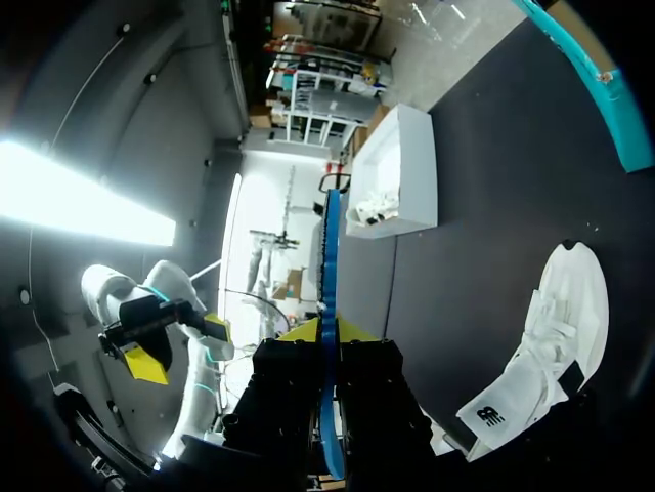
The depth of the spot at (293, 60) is 7.9 ft.
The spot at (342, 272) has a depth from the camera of 3.8 ft.
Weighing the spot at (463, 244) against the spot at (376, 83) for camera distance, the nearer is the spot at (463, 244).
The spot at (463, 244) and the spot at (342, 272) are 2.8 ft apart.
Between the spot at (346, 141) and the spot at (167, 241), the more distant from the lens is the spot at (346, 141).
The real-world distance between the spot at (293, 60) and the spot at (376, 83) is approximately 4.3 ft.
